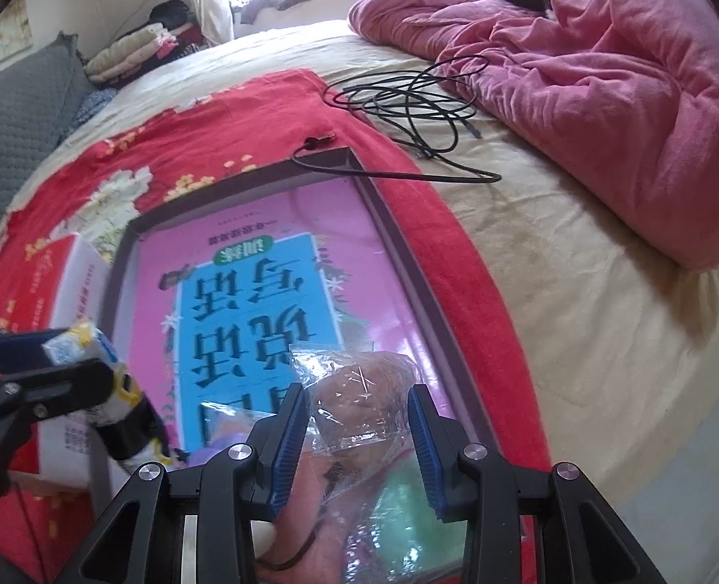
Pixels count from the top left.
How far does the surface at column 483, row 158 sit from the surface at column 432, row 55? Give it in inches. Leave out the unit.
Answer:
17.6
Which is nearer in depth, the surface at column 483, row 158 or the surface at column 432, row 55?
Answer:
surface at column 483, row 158
Distance of the surface at column 293, row 85 from the lens? Give it in inches. Leave out the unit.
Answer:
18.3
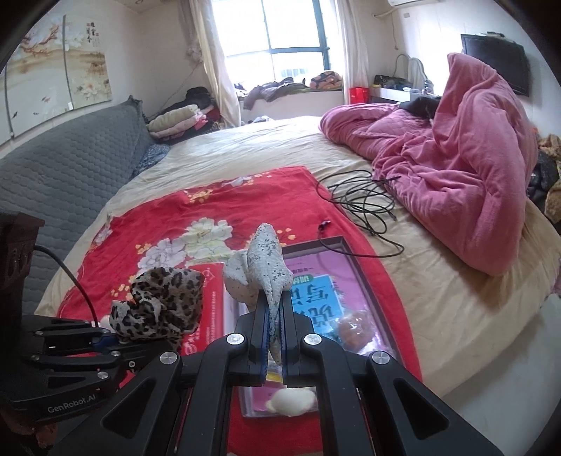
How far does the surface at column 231, row 105 sit from the surface at column 339, row 203? Give it in inches. Leave out the unit.
Answer:
88.5
Which is nearer in depth, the surface at column 128, row 117 or the surface at column 138, row 80?
Answer:
surface at column 128, row 117
Distance of the surface at column 233, row 376 from the lens? Give it in inches. Leave out the unit.
Answer:
2.6
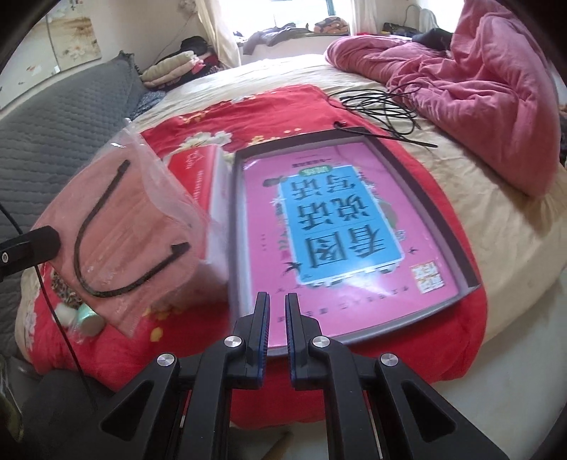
How far does the surface at column 147, row 167 sit from the surface at column 318, row 111? Give it in inches. Leave out the unit.
Answer:
19.0
Which is nearer in depth, the surface at column 269, row 86 or the surface at column 169, row 249?
Answer:
surface at column 169, row 249
Distance of the surface at column 147, row 167 from the lens? Give it in inches. Leave out the unit.
Answer:
4.0
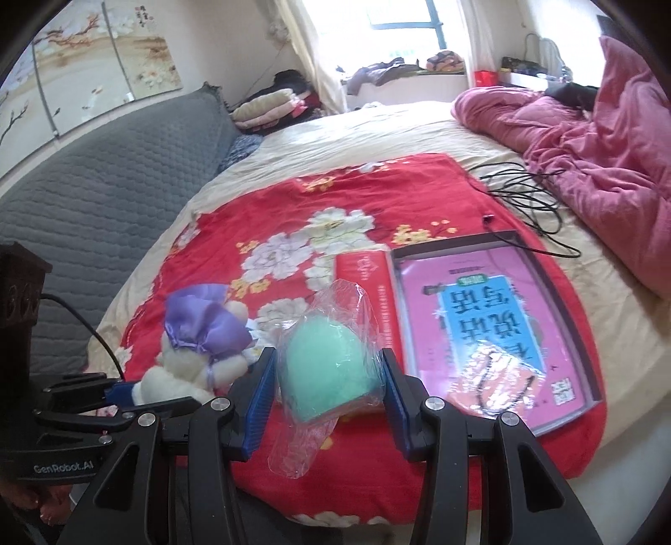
How far does the surface at column 283, row 496 sit from the surface at column 189, row 118? Give it in inches. Leave out the unit.
Answer:
68.4
Which is nearer in depth, the surface at column 290, row 180 or the surface at column 277, row 380?
Answer:
surface at column 277, row 380
Distance of the surface at column 264, row 490 from the lens? Give it in inches. Leave out the unit.
Answer:
8.6
